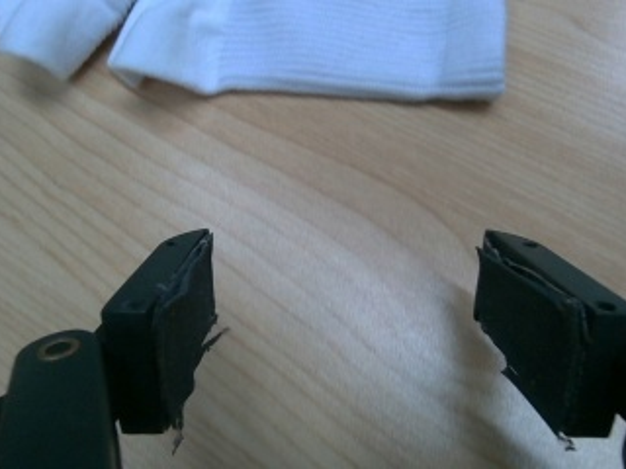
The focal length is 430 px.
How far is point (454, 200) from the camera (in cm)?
13.1
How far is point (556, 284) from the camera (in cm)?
7.2
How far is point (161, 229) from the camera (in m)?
0.139
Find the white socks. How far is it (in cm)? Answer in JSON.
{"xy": [315, 45], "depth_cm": 15.7}
